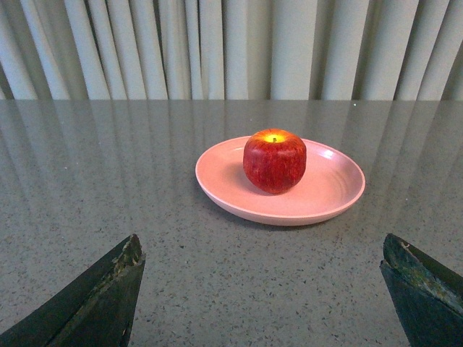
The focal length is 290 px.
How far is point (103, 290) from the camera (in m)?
0.073
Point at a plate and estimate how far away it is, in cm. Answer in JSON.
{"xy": [331, 184], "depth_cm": 35.0}
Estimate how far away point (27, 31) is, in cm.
63.8
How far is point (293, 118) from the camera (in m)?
0.592
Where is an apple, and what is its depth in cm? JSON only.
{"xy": [275, 152], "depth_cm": 29.7}
